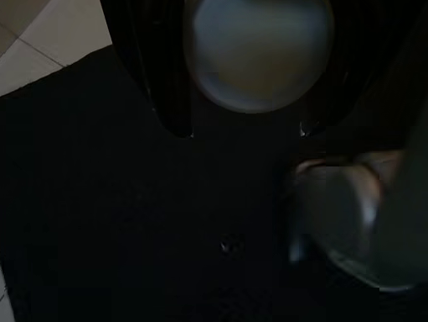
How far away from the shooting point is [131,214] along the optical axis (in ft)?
1.878

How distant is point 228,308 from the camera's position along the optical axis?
0.510 m

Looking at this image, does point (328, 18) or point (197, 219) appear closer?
point (328, 18)

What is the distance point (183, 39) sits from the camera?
0.081 meters

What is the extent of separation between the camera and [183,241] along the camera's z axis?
0.545 m

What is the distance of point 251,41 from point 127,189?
534 mm

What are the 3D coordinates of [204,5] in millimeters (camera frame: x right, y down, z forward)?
(-2, -34, 75)

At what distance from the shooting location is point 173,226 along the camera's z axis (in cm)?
55.3

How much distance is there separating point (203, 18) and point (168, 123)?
0.096ft

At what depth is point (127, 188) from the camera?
1.915ft

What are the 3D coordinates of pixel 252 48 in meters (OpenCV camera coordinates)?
(0.009, -0.027, 0.080)

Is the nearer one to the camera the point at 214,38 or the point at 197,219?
the point at 214,38

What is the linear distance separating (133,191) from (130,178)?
0.023m

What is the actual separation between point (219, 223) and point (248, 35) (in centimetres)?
47.7

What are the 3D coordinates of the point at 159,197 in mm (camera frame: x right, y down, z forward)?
(-93, 62, 568)

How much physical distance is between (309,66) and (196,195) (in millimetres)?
481

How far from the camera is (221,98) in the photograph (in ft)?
0.295

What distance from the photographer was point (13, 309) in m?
0.581

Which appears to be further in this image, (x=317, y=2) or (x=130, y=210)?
(x=130, y=210)

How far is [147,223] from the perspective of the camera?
22.19 inches

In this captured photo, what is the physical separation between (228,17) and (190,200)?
1.611 feet
